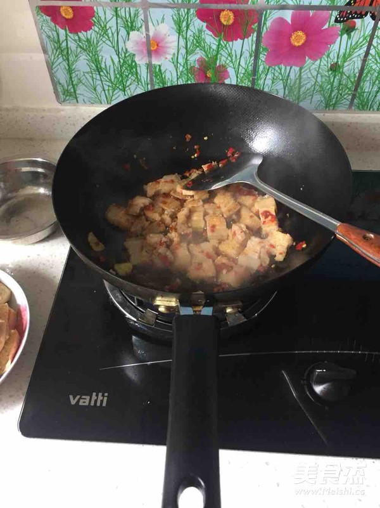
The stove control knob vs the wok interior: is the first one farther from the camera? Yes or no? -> no
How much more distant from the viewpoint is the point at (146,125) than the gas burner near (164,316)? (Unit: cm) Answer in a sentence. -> Taking the gas burner near (164,316) as the reference, the point at (146,125) is farther away by 11.2cm.
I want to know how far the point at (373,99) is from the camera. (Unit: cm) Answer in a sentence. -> The camera is separated from the point at (373,99) by 80.6cm.
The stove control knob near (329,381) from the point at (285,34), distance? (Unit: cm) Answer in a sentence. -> Measured in 3D, the distance from the stove control knob near (329,381) to the point at (285,34) is 39.2cm.
